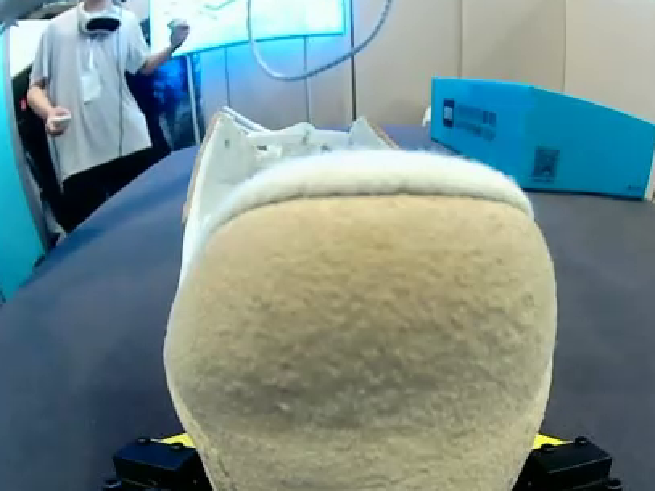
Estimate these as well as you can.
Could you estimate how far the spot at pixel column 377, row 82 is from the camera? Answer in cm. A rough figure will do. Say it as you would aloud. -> One hundred eighty-seven centimetres
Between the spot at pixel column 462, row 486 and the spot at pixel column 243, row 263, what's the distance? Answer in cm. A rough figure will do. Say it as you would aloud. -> Five centimetres
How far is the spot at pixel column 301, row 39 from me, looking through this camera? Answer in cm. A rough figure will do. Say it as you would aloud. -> One hundred sixty-eight centimetres
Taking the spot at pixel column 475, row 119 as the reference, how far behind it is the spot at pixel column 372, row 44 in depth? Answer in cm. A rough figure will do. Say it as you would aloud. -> One hundred twenty-six centimetres
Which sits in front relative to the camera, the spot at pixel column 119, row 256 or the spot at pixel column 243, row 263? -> The spot at pixel column 243, row 263
